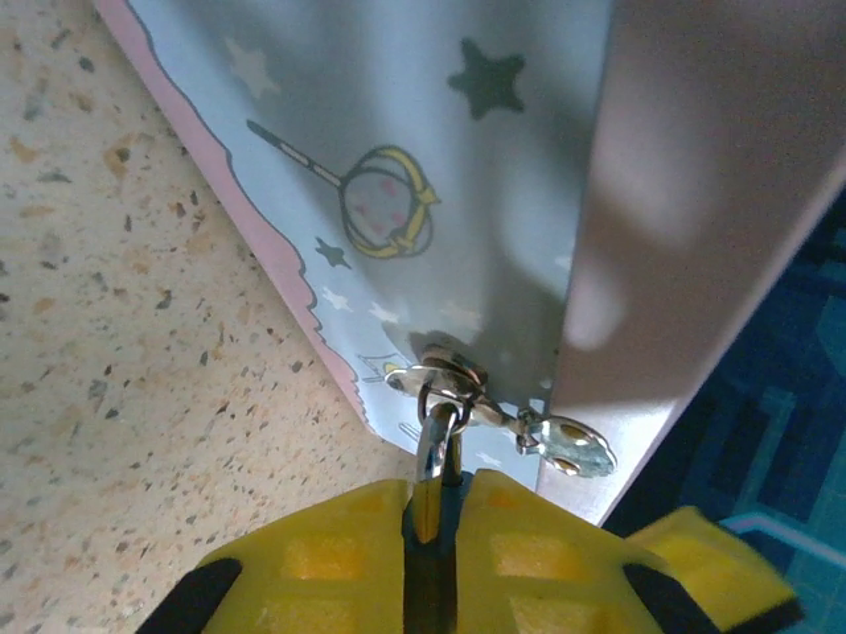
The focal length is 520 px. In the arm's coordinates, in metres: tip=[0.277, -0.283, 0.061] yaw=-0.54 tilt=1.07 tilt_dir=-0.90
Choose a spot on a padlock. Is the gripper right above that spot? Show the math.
Padlock: at (438, 441)
Spot straight below the gripper: (231, 391)
Error right in the picture ≈ 0.006 m
Error up in the picture ≈ 0.011 m (measured parallel to the ground, though from here the point appears below the landing spot)
Picture right, in the arm's axes = (cos(yaw), sin(yaw)) = (cos(-0.54), sin(-0.54)) = (0.858, -0.514)
Picture up, in the arm's axes = (-sin(yaw), cos(yaw)) = (0.514, 0.858)
Move = error right · picture right + error up · picture up = 0.006 · (0.858, -0.514) + 0.011 · (0.514, 0.858) = (0.011, 0.006) m
New position = tip + move = (0.277, -0.283) + (0.011, 0.006) = (0.288, -0.277) m
Length of the move = √(0.011² + 0.006²) = 0.013 m
Lined up (within 0.02 m)? 0.013 < 0.02, so yes
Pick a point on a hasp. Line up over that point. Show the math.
Hasp: at (435, 382)
Spot straight below the gripper: (231, 391)
Error right in the picture ≈ 0.020 m
Error up in the picture ≈ 0.007 m
Picture right, in the arm's axes = (cos(yaw), sin(yaw)) = (cos(-0.54), sin(-0.54)) = (0.858, -0.514)
Picture up, in the arm's axes = (-sin(yaw), cos(yaw)) = (0.514, 0.858)
Move = error right · picture right + error up · picture up = 0.020 · (0.858, -0.514) + 0.007 · (0.514, 0.858) = (0.021, -0.004) m
New position = tip + move = (0.277, -0.283) + (0.021, -0.004) = (0.298, -0.287) m
Length of the move = √(0.021² + (-0.004)²) = 0.021 m
Lined up to begin with (within 0.02 m)? 0.021 ≥ 0.02, so no
